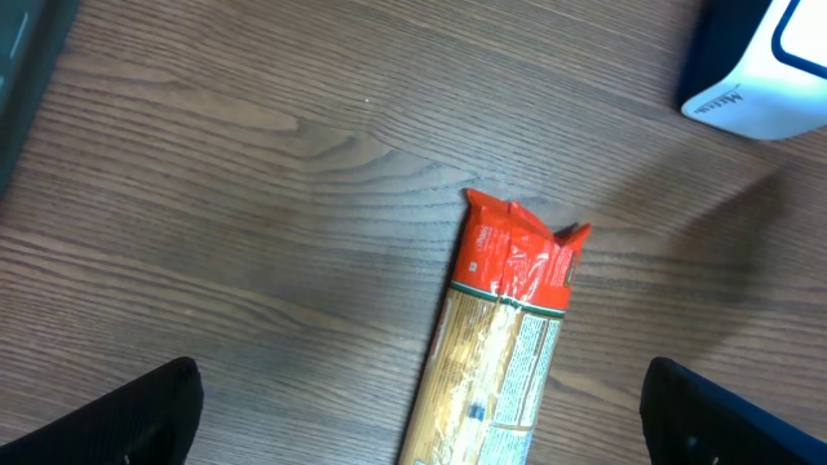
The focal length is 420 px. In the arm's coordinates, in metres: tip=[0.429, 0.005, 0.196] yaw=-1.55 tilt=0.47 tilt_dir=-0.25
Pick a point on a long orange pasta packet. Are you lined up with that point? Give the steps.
Long orange pasta packet: pixel (509, 292)
Spot straight below the gripper: (373, 280)
Error right in the image: about 0.087 m
Error up in the image: about -0.004 m
Image right, in the arm's axes = (cos(yaw), sin(yaw)) = (cos(-1.55), sin(-1.55)) = (0.021, -1.000)
Image up, in the arm's axes = (-sin(yaw), cos(yaw)) = (1.000, 0.021)
Move = error right * image right + error up * image up = 0.087 * (0.021, -1.000) + (-0.004) * (1.000, 0.021) = (-0.002, -0.087) m
Target = tip + move = (0.429, 0.005) + (-0.002, -0.087) = (0.427, -0.082) m
Length of the move = sqrt((-0.002)^2 + (-0.087)^2) = 0.087 m
Lined up (within 0.02 m)? 0.087 >= 0.02, so no
